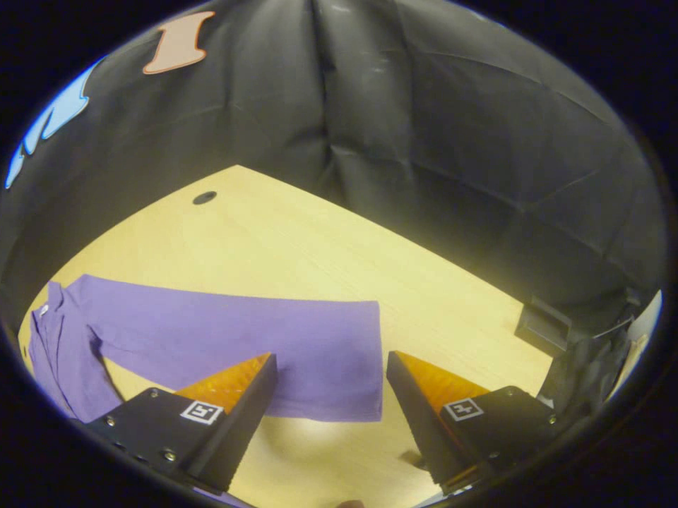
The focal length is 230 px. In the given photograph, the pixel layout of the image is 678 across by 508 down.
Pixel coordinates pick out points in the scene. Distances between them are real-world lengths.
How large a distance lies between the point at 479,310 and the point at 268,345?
8.02 inches

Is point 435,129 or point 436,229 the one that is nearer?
point 435,129

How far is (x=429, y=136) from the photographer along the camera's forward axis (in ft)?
1.236

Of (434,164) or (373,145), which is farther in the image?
(373,145)

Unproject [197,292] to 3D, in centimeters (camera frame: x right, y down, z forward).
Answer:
(-15.7, 4.8, 21.2)

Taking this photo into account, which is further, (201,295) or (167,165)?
(167,165)

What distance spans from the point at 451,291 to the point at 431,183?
1.090 ft

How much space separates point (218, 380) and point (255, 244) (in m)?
0.210

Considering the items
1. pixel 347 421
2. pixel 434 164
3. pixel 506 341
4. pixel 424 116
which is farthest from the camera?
pixel 434 164

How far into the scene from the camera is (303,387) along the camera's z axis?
142mm

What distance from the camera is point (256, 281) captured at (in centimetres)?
22.8

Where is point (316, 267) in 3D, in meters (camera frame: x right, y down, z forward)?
(-0.024, 0.016, 0.243)

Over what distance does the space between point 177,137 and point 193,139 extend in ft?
0.144

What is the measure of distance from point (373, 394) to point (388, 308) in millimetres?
90

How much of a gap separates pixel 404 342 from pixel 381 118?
49.3 cm

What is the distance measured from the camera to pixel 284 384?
144mm

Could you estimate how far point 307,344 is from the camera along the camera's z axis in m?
0.172

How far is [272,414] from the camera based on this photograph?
127 millimetres

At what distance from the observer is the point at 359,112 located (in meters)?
0.434

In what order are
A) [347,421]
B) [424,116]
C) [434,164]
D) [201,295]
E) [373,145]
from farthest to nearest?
[373,145]
[434,164]
[424,116]
[201,295]
[347,421]

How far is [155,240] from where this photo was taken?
0.945ft

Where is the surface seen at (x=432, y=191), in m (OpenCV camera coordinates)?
(0.208, -0.158, 0.456)

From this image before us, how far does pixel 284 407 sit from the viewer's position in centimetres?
13.0
